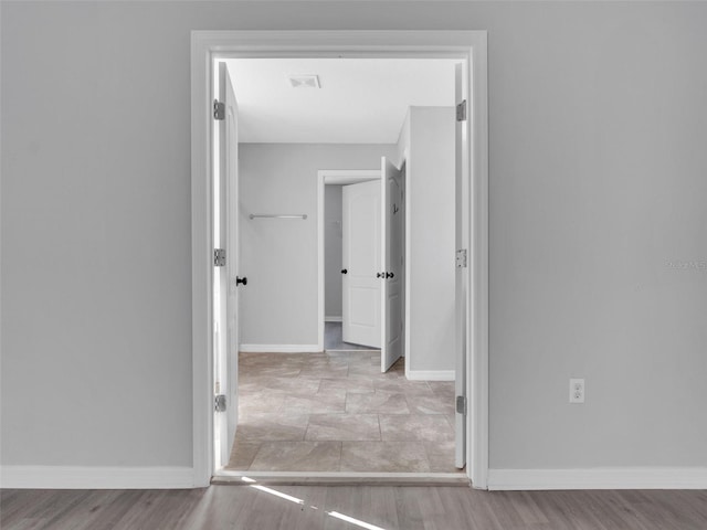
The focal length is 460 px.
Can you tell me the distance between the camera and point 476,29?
2.09m

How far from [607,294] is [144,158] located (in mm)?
2214

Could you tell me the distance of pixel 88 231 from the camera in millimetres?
2119

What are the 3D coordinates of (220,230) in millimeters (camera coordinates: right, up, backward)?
(-649, 170, -2246)

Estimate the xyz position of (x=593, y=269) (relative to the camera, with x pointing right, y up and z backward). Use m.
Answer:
(1.10, -0.02, -2.11)

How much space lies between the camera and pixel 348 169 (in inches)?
215

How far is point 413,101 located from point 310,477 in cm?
312

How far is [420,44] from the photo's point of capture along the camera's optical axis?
208 centimetres

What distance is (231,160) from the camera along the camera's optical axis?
2.47 meters

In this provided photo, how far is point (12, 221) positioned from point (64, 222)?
238 mm

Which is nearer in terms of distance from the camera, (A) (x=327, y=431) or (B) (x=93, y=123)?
(B) (x=93, y=123)

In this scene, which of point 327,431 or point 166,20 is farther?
point 327,431

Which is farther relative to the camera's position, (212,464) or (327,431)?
(327,431)

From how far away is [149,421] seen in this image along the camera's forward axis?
2121mm

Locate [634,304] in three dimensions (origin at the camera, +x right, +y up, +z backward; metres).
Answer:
(1.29, -0.18, -2.12)

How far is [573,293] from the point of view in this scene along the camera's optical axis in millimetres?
2113

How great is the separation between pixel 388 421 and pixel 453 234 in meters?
1.84

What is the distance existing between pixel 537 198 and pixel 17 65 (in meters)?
2.45

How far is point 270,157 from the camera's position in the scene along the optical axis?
544cm

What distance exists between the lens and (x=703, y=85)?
2096mm

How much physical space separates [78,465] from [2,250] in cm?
105
